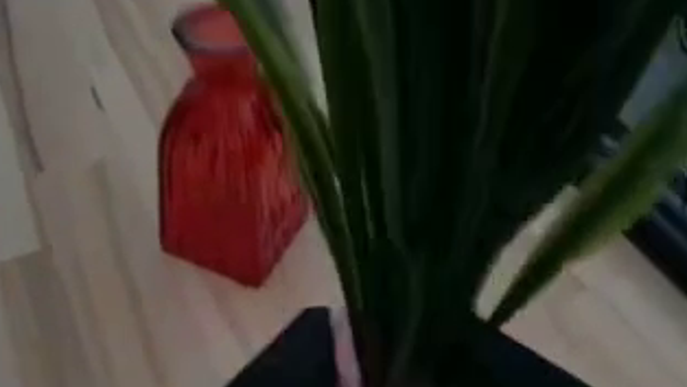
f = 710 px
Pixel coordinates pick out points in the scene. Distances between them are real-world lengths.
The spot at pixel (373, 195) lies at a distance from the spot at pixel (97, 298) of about 9.4 in.
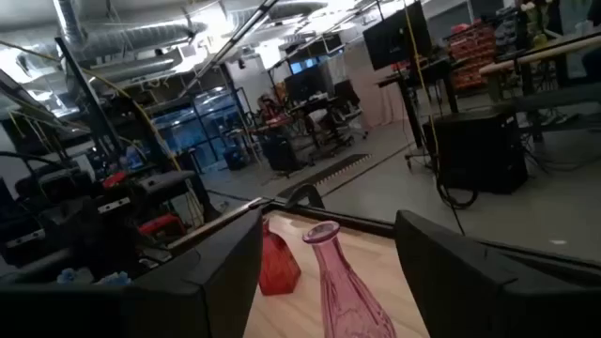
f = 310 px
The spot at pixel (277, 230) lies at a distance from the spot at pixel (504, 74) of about 90.8 in.
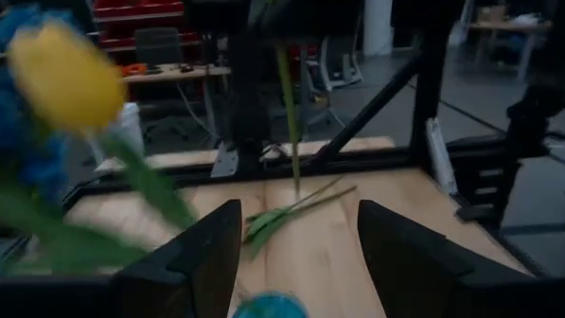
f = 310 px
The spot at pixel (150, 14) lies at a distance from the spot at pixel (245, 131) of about 125.8 in.
